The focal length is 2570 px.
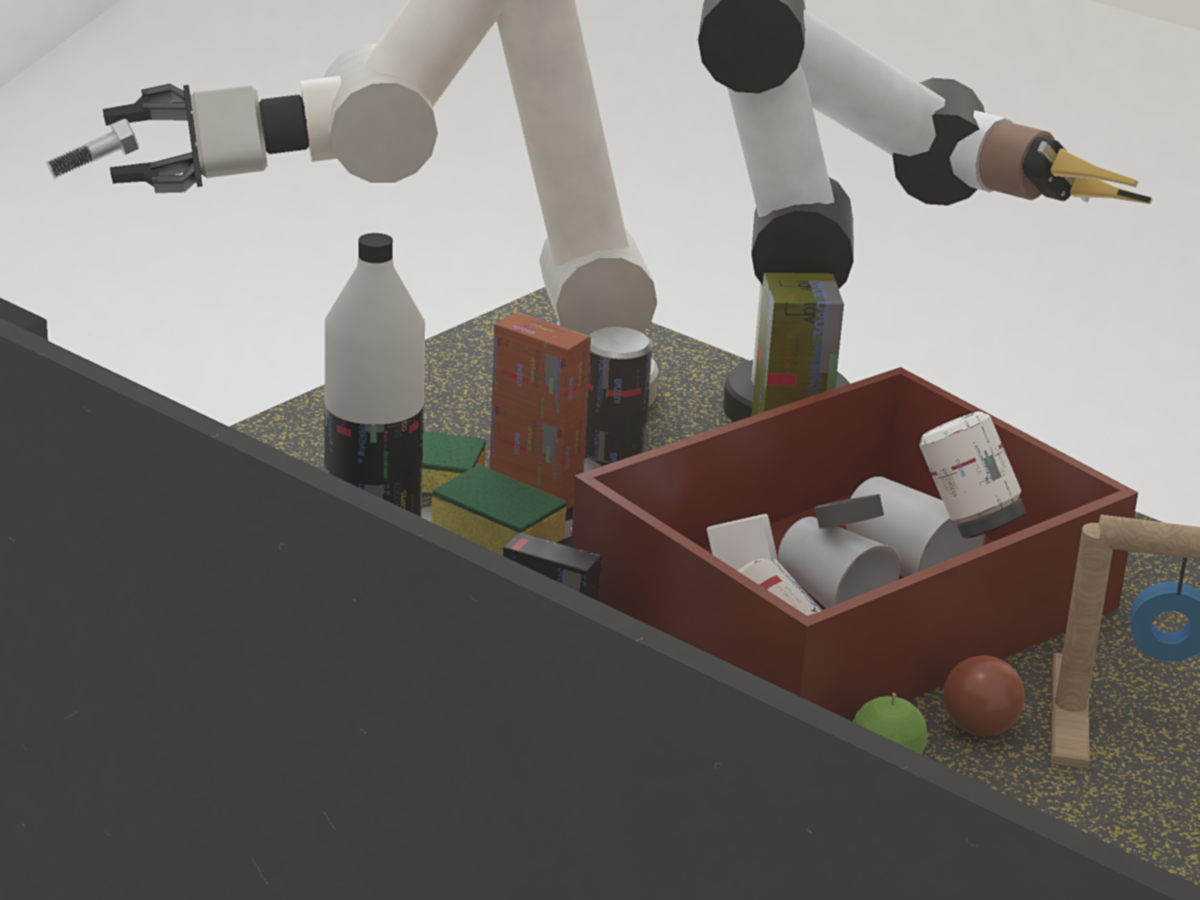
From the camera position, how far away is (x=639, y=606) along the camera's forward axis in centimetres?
222.3

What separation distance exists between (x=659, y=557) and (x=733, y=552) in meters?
0.124

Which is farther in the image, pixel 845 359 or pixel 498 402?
pixel 845 359

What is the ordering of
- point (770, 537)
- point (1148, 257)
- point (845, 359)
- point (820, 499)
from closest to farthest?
point (770, 537), point (820, 499), point (845, 359), point (1148, 257)

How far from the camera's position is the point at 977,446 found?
2.230 meters

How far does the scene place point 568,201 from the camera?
8.263 feet

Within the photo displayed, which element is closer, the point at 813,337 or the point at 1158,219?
the point at 813,337

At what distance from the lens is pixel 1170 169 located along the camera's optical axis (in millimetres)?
5898

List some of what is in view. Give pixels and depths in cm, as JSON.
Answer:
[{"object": "block", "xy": [742, 541], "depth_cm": 228.3}]

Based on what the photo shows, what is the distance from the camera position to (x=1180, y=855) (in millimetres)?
2006

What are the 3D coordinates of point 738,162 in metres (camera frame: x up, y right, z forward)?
(0.649, 0.313, 5.800)

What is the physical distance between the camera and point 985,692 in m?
2.100

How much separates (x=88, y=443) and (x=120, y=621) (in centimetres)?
14.7

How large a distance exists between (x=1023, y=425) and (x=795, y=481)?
2357mm

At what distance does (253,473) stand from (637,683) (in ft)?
1.141

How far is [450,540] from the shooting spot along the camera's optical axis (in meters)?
1.705

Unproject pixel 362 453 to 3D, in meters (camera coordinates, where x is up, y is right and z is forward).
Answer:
(-0.003, -0.208, 2.254)

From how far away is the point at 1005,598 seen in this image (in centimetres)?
220.8
